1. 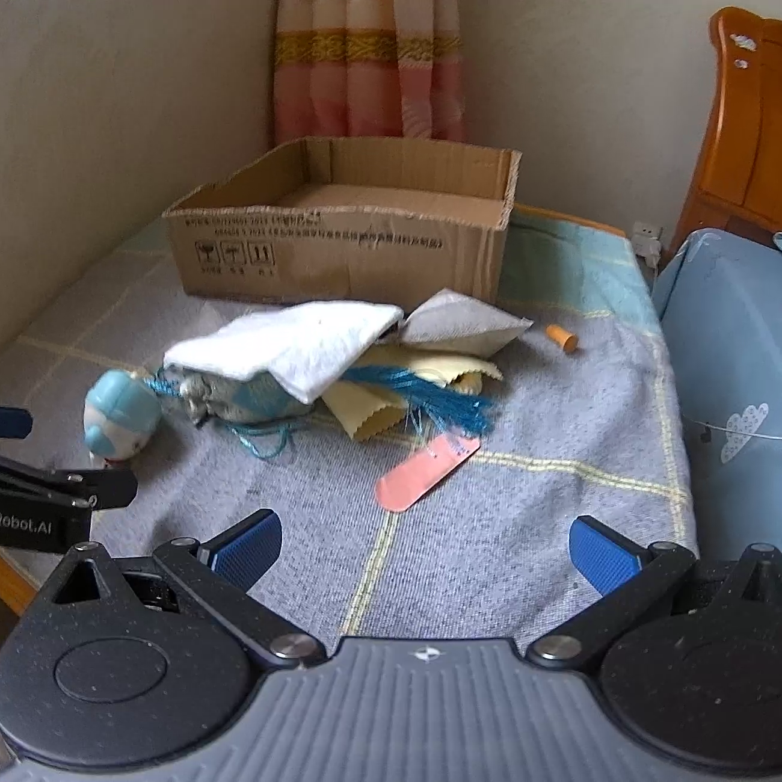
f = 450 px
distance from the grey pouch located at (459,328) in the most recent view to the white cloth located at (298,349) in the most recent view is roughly 9.6 centimeters
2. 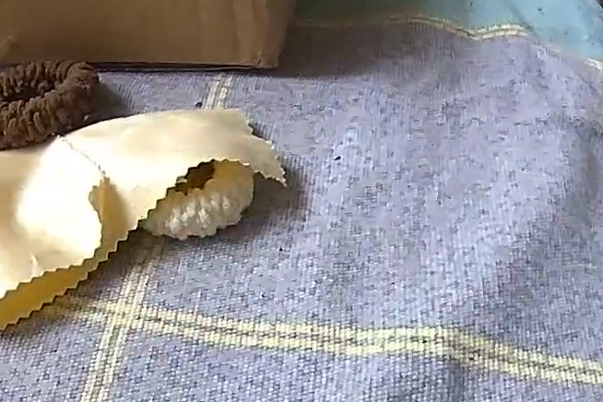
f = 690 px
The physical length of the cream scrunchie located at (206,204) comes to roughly 2.9 centimeters.
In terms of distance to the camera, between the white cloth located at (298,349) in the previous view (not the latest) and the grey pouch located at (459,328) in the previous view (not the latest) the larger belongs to the grey pouch.
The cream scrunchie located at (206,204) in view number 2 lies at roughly 18.8 centimeters from the camera.
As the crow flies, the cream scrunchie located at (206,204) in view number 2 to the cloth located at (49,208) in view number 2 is 4.6 centimeters.
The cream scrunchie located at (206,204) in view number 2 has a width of 1.9 centimeters.
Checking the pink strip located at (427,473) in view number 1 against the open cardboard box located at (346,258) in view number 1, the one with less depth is the pink strip.
